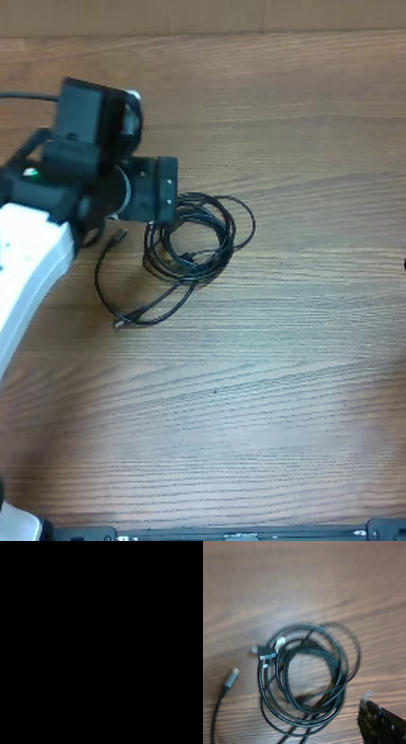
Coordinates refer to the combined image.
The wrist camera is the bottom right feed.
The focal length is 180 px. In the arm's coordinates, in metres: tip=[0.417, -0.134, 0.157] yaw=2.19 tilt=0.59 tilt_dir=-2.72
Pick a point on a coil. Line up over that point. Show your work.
Coil: pixel (304, 673)
Spot straight below the gripper: (262, 681)
Gap right in the image ≈ 0.060 m
Gap up in the image ≈ 0.010 m
Image right, in the arm's axes = (cos(yaw), sin(yaw)) = (cos(2.19), sin(2.19)) = (-0.580, 0.814)
Image up, in the arm's axes = (-sin(yaw), cos(yaw)) = (-0.814, -0.580)
Move = gap right × image right + gap up × image up = 0.060 × (-0.580, 0.814) + 0.010 × (-0.814, -0.580) = (-0.043, 0.043) m
Goal = tip + move = (0.417, -0.134) + (-0.043, 0.043) = (0.374, -0.091) m
Distance to move = √((-0.043)² + 0.043²) = 0.061 m
Lined up before moving (within 0.02 m)? 0.061 ≥ 0.02, so no
